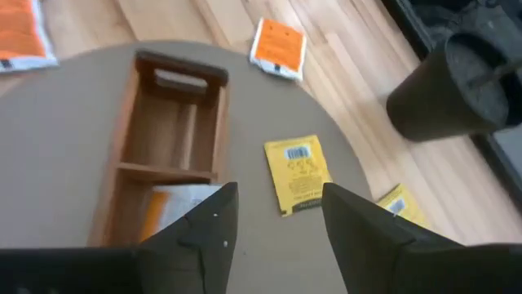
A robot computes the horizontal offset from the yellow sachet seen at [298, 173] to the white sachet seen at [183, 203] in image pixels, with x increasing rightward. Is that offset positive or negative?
negative
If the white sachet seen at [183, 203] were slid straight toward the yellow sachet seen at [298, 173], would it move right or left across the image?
right
